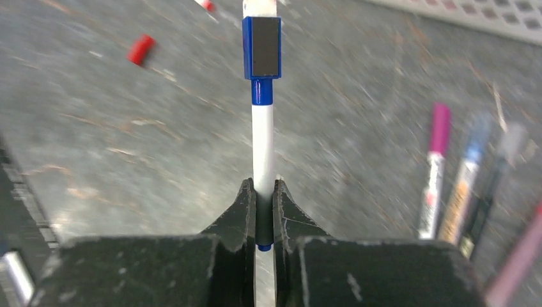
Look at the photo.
Prompt: need distance pixel [195, 67] to pixel [452, 195]
Give it in inches.
Response: 10.5

Prompt: how far pixel [491, 126] from pixel [68, 73]
Give it in inches.
Response: 17.5

Prompt: Report the depth value at pixel [491, 126]. Give it in inches.
Response: 8.8

Prompt: Depth of pixel [195, 67] from the viewer? Give it in inches.
Response: 11.6

Prompt: From the camera's point of view, which is nearer: pixel [257, 209] or pixel [486, 37]?
Response: pixel [257, 209]

Prompt: How far is pixel [68, 73] from where the picture was taken? Give it in inches.
Response: 13.0

Prompt: distance camera pixel [265, 173]
Give it in inches.
Response: 4.8

Prompt: What's the distance to pixel [452, 195] from the camera position? Give it in inches.
Response: 8.5

